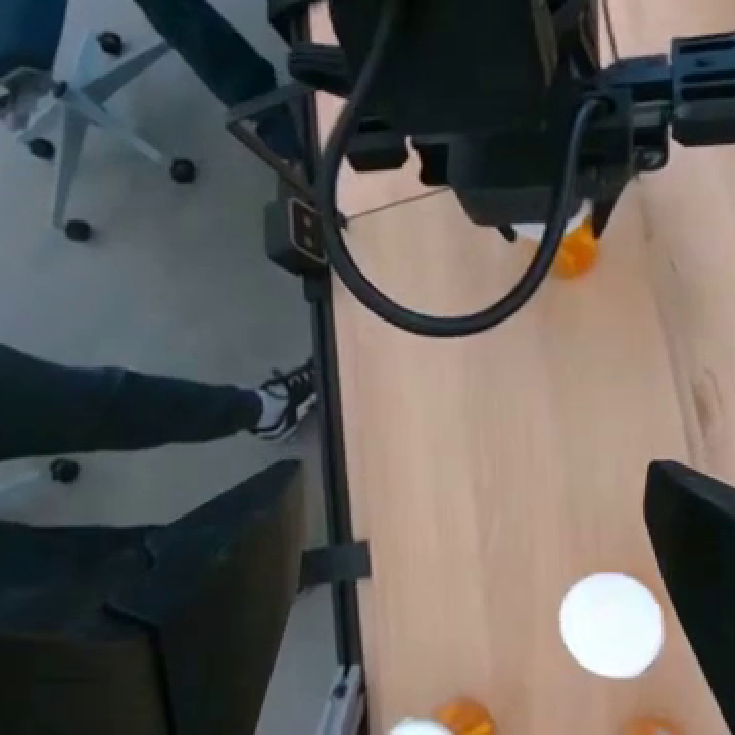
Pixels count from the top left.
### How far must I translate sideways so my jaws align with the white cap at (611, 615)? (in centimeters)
right 7.4 cm

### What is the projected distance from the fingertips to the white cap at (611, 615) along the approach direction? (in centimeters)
14.1 cm

